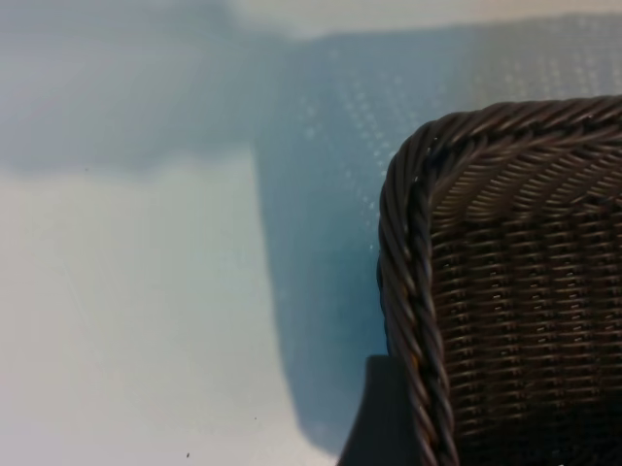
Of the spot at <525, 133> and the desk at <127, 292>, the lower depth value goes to the spot at <525, 133>.
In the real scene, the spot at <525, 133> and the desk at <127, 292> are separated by 14.3 centimetres, point to point.
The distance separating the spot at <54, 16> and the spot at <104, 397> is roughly 13.5 centimetres.
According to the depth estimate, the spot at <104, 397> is 17.5 centimetres from the camera.
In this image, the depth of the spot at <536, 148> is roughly 16.0 centimetres.
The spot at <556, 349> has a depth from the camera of 21.0 centimetres.
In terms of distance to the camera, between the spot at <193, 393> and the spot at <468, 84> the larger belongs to the spot at <468, 84>.
